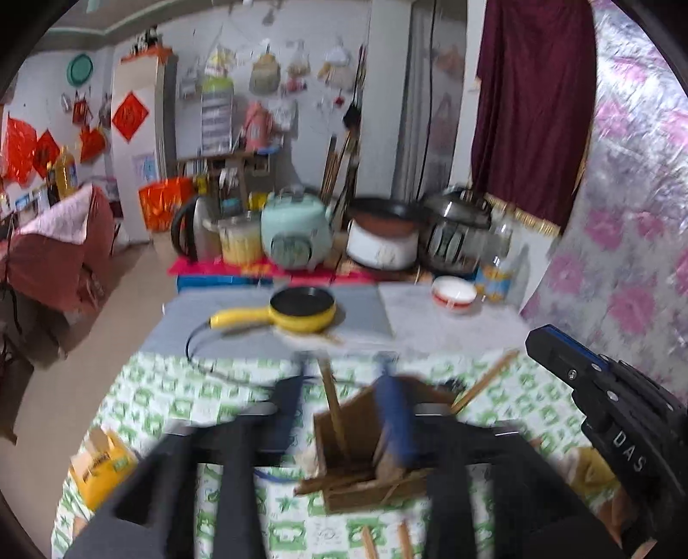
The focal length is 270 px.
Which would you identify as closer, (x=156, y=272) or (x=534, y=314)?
(x=534, y=314)

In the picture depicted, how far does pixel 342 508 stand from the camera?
23.3 cm

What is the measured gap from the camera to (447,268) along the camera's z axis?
79.1 cm

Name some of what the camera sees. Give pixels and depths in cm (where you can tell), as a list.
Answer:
- brown wooden compartmented utensil box (366, 465)
- green-patterned counter (172, 400): 35.8 cm

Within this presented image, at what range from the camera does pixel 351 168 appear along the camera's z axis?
1.98 metres

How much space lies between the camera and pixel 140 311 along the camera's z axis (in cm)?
120.5

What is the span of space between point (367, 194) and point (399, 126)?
643 mm

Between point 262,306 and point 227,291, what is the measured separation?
0.490 feet

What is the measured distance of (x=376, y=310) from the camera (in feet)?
2.15

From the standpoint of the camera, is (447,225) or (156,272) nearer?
(447,225)

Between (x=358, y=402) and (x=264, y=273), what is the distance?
0.64 metres

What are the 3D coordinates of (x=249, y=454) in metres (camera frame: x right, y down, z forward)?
(-0.029, 0.048, 0.065)

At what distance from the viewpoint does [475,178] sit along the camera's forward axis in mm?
837

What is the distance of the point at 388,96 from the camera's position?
1601 mm

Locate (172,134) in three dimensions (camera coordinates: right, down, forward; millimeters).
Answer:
(-1496, -1372, 1620)

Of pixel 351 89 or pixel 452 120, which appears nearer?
pixel 351 89

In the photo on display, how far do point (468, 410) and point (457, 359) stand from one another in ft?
0.40

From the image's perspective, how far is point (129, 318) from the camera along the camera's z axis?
3.771ft
